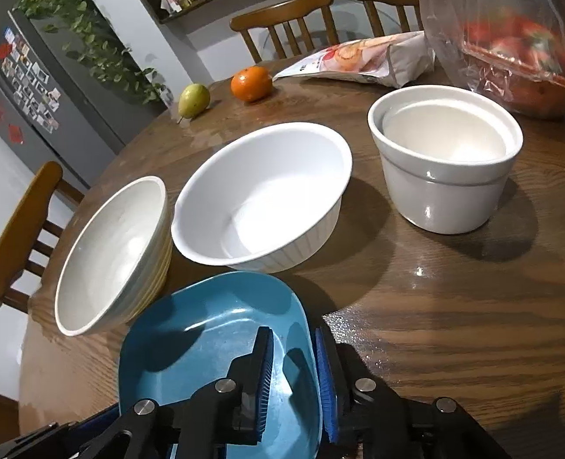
closer to camera (the surface at (215, 88) vs the surface at (344, 131)): surface at (344, 131)
the surface at (465, 90) camera range (m): 0.12
deeper object, the surface at (468, 357) vs the surface at (129, 366): surface at (129, 366)
the surface at (342, 37) observed depth (m): 1.03
viewer distance to the surface at (443, 303) (m): 0.12
the surface at (443, 303) to the surface at (215, 88) straight line (m): 0.58
